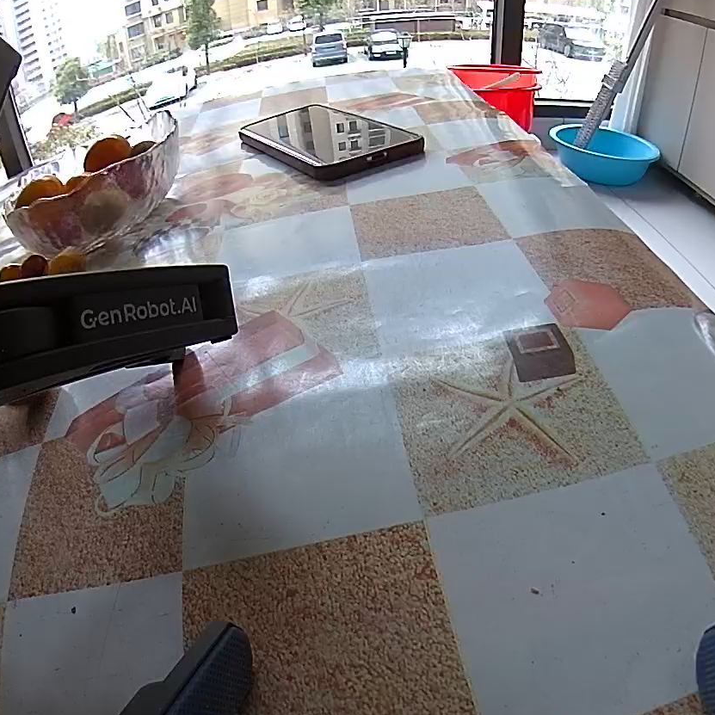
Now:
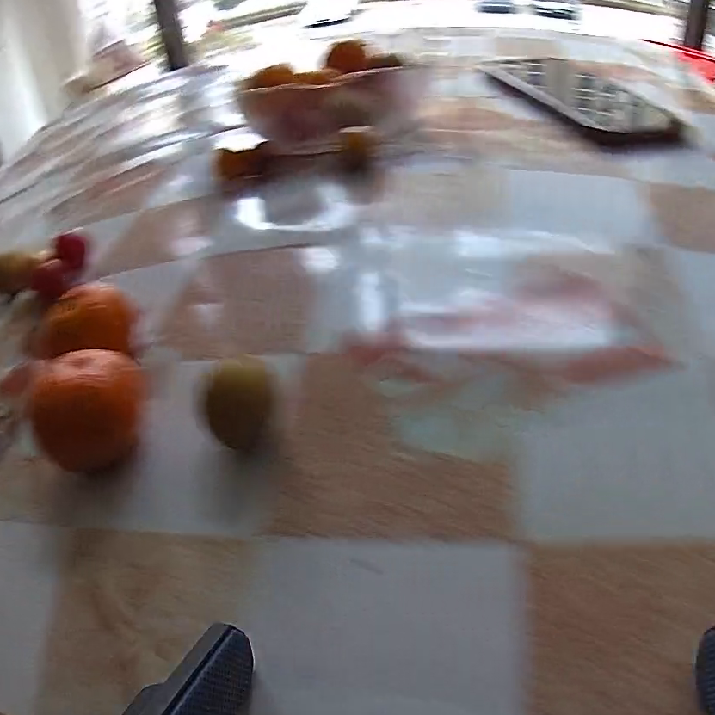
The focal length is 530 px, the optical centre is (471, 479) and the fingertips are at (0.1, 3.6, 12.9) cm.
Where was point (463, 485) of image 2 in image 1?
[144, 529]
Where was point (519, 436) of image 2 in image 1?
[190, 476]
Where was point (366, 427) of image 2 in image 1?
[81, 494]
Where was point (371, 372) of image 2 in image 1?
[89, 446]
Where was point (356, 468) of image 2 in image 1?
[72, 531]
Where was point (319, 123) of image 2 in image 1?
[82, 225]
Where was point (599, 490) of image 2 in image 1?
[253, 509]
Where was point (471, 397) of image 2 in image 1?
[159, 450]
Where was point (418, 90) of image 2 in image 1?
[171, 171]
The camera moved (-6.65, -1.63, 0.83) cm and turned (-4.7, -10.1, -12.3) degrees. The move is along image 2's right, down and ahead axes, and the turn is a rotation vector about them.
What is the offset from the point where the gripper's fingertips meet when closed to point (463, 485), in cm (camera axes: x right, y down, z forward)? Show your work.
In image 1: (144, 529)
Lens distortion: too large to triangulate
Depth ≈ 13.5 cm
Right of the camera = (x - centre x) × depth / focal length = (463 - 471) × 13.5 / 530 = -0.2 cm
Down from the camera = (y - centre y) × depth / focal length = (485 - 479) × 13.5 / 530 = 0.2 cm
Offset = (right, down, depth) - fingertips = (-0.2, 0.2, 13.5) - (0.1, 3.6, 12.9) = (-0.3, -3.4, 0.6) cm
Between the fingers? no
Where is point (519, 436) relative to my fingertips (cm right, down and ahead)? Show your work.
In image 1: (190, 476)
Lens distortion: too large to triangulate
Depth ≈ 14.3 cm
Right of the camera = (x - centre x) × depth / focal length = (519 - 471) × 14.3 / 530 = 1.3 cm
Down from the camera = (y - centre y) × depth / focal length = (436 - 479) × 14.3 / 530 = -1.2 cm
Offset = (right, down, depth) - fingertips = (1.3, -1.2, 14.3) - (0.1, 3.6, 12.9) = (1.2, -4.8, 1.4) cm
Between the fingers? no
